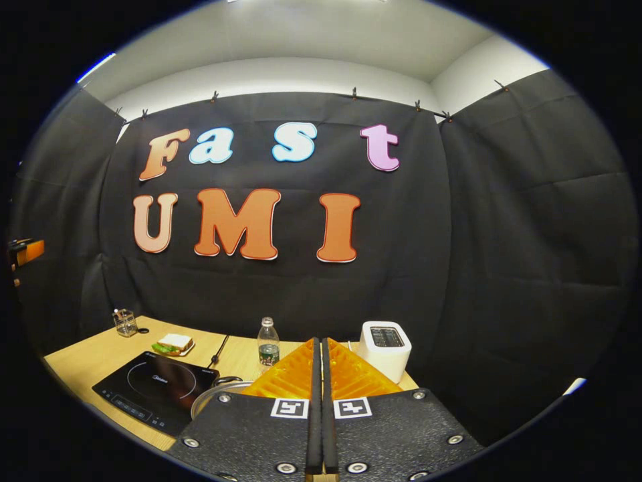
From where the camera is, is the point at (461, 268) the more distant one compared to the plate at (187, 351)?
yes
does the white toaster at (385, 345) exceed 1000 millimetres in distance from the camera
no
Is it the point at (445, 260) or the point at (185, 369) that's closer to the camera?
the point at (185, 369)
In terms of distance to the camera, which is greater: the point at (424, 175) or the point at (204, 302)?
the point at (424, 175)
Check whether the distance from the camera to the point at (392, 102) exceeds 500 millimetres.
yes
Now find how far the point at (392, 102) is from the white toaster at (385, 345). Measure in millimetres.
about 1292 millimetres
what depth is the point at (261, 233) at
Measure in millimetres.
about 807 millimetres
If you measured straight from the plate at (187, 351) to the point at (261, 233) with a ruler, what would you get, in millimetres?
about 572 millimetres
